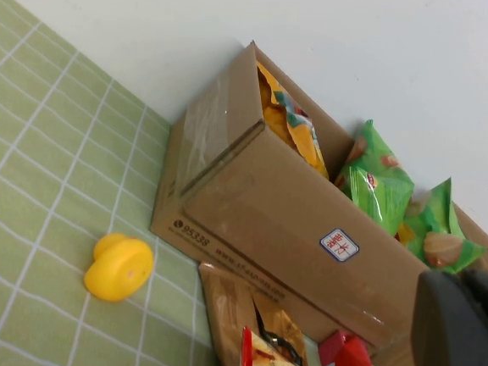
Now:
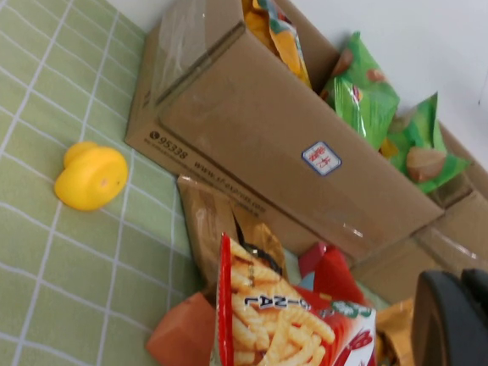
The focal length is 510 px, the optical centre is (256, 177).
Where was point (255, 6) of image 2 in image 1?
[273, 102]
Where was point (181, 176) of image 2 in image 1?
[203, 263]
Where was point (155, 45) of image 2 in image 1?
[180, 137]
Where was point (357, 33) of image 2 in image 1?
[370, 121]
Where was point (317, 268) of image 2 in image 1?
[337, 358]
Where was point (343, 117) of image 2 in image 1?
[359, 203]
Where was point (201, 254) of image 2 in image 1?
[221, 344]
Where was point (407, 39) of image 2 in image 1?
[419, 126]
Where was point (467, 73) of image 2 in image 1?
[479, 157]
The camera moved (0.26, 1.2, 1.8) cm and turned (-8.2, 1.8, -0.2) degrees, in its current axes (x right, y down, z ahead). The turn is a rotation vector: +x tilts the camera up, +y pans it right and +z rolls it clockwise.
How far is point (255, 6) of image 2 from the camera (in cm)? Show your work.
In image 1: (273, 102)
Lens distortion: small
Corrected for the turn = (273, 102) rotated by (8.2, -1.8, 0.2) degrees = (258, 25)
Parallax in y = 25 − 6 = 19 px
Pixels from centre = 25 − 177 = -152 px
Depth = (focal length × move down − pixels from centre × move ahead) ÷ parallax = (510 × 1.2 − (-152) × 1.8) ÷ 19 = (612 − (-273.6)) ÷ 19 = 885.6 ÷ 19 = 46.6 cm
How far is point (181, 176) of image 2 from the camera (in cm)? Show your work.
In image 1: (203, 263)
Lens distortion: small
Corrected for the turn = (203, 263) rotated by (8.2, -1.8, 0.2) degrees = (187, 189)
Parallax in y = 189 − 176 = 13 px
Pixels from centre = 189 − 177 = 12 px
Depth = (focal length × move down − pixels from centre × move ahead) ÷ parallax = (510 × 1.2 − 12 × 1.8) ÷ 13 = (612 − 21.6) ÷ 13 = 590.4 ÷ 13 = 45.4 cm
